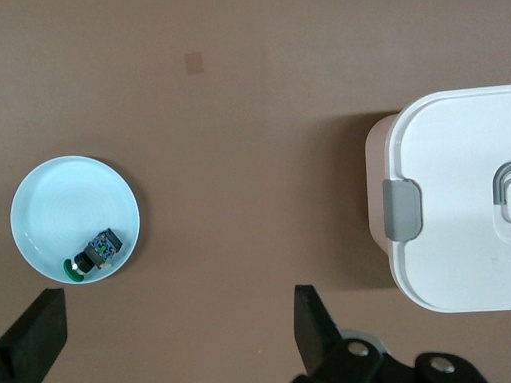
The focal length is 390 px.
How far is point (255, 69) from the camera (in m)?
0.545
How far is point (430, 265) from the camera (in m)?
0.400
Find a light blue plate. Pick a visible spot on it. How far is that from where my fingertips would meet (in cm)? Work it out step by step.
Where the fingertips would meet: pixel (182, 293), depth ≈ 16.4 cm
Light blue plate: pixel (74, 197), depth ≈ 55.9 cm
Ahead = object depth − fingertip depth = 55.9 − 16.4 = 39.5 cm
Right of the fingertips ≈ -18.1 cm
Down from the fingertips ≈ 1.0 cm
Straight-line distance = √(ahead² + right² + down²) = √(39.5² + (-18.1)² + 1.0²) = 43.5 cm
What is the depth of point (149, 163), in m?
0.558
